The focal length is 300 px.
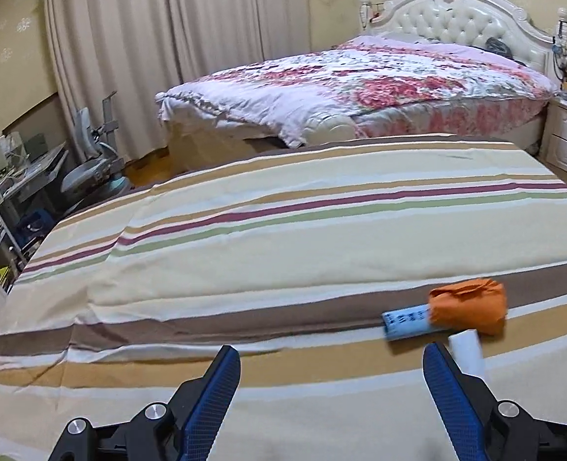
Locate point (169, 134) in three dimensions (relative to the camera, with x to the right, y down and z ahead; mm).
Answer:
(-805, -678, 1934)

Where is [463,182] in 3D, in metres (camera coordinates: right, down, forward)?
(0.189, -0.057, 0.279)

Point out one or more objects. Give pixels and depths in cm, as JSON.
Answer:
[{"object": "white tube", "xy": [467, 353], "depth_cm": 12.8}, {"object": "chair", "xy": [91, 163], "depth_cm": 182.7}, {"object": "floral bed", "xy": [376, 84], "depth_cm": 69.4}, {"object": "light blue tube", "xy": [406, 324], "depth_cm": 15.5}, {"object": "orange crumpled wrapper", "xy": [470, 305], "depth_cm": 14.6}, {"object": "striped bedspread", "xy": [278, 257], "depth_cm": 23.9}]

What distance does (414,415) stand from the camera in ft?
0.403

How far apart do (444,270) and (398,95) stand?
597mm

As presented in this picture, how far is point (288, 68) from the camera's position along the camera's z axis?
1205 millimetres

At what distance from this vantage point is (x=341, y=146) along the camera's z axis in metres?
0.396

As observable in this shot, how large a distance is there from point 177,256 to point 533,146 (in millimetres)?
1886

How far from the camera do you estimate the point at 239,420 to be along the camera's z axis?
0.462ft

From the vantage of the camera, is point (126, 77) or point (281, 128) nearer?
point (281, 128)

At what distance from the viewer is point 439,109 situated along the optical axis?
682mm

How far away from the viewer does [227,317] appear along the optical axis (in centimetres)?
20.1

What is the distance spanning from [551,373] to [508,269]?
0.296 ft

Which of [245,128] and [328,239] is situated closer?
[328,239]

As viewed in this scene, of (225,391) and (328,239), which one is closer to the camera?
(225,391)

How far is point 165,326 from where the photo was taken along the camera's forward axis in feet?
0.667

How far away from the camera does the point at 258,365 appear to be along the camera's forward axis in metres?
0.167

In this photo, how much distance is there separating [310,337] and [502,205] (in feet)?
0.747
